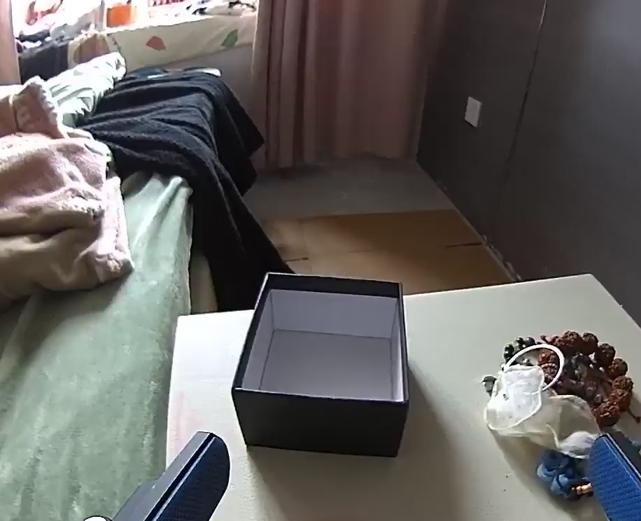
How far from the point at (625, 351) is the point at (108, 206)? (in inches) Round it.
approx. 24 in

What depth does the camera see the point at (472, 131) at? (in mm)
approx. 1333 mm

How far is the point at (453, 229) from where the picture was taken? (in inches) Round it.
approx. 54 in

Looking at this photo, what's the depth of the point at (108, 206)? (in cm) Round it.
approx. 51 cm

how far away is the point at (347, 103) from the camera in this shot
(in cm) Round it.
approx. 158 cm

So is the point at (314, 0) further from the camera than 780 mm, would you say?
yes

